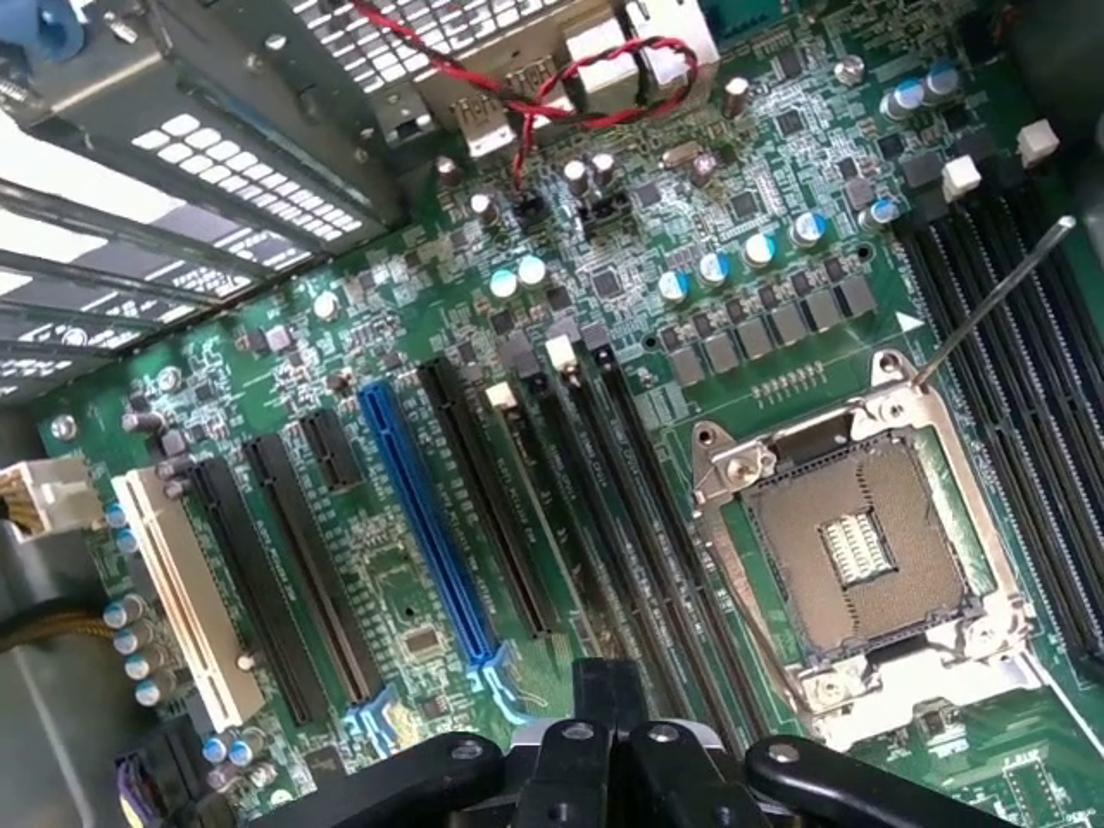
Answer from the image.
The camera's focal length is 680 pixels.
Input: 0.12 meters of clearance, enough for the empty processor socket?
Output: yep
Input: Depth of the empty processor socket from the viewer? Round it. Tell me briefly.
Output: Maybe 0.20 meters.
